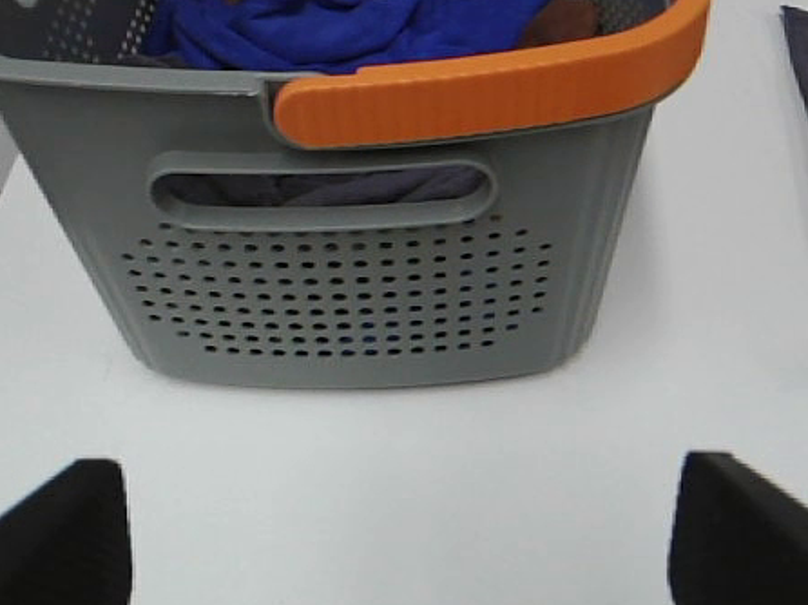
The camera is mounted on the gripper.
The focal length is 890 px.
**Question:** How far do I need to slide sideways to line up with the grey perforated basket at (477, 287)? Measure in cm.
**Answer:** 3.5 centimetres to the right.

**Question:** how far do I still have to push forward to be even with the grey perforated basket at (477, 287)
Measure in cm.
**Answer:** 23.2 centimetres.

